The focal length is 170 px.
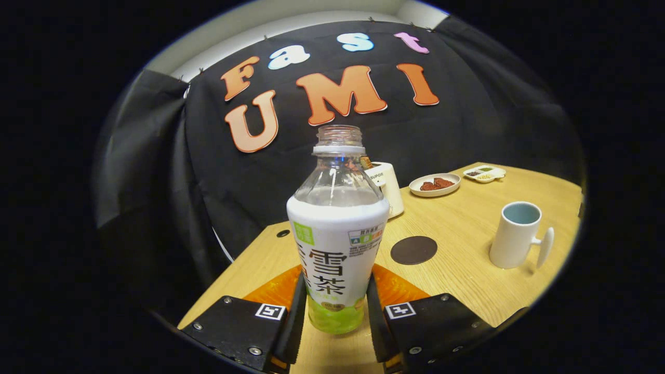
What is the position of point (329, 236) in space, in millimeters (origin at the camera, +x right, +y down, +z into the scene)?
(-3, 23, 76)

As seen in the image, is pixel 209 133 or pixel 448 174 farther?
pixel 209 133

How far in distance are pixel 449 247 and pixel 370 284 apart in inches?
7.68

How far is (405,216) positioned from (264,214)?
0.611 m

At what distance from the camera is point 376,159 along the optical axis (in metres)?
0.645

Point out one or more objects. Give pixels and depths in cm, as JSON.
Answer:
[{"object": "bottle", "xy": [337, 244], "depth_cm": 7.8}, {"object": "table", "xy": [467, 229], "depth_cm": 24.0}]

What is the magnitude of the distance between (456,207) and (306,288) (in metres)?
0.381

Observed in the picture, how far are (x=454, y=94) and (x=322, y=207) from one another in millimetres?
973

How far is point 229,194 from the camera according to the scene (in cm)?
70.8

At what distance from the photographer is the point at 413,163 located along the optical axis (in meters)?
0.649

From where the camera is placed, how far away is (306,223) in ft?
0.255

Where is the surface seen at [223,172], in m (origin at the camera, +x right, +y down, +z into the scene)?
(-0.545, -0.116, 0.683)

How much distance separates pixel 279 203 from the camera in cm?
72.0

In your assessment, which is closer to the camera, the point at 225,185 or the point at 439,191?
the point at 439,191

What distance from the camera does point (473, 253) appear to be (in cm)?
17.7

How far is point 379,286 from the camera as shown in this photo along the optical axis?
0.319ft

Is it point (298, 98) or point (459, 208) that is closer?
point (459, 208)

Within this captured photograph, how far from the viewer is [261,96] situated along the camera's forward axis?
58.9 cm
